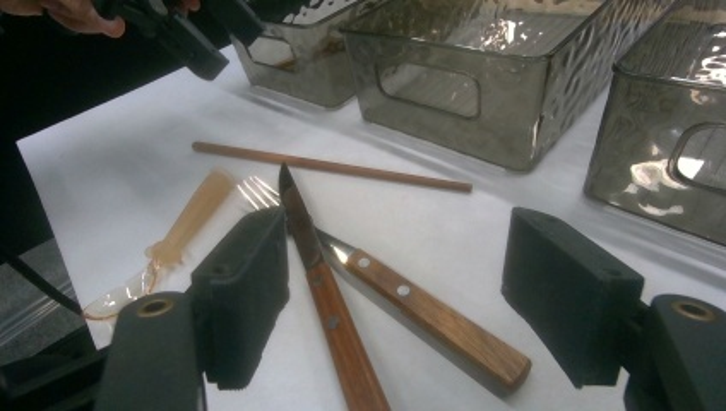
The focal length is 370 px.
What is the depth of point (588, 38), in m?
0.211
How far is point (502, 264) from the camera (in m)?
0.192
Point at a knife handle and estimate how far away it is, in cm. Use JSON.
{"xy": [500, 363], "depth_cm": 14.7}
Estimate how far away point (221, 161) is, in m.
0.315
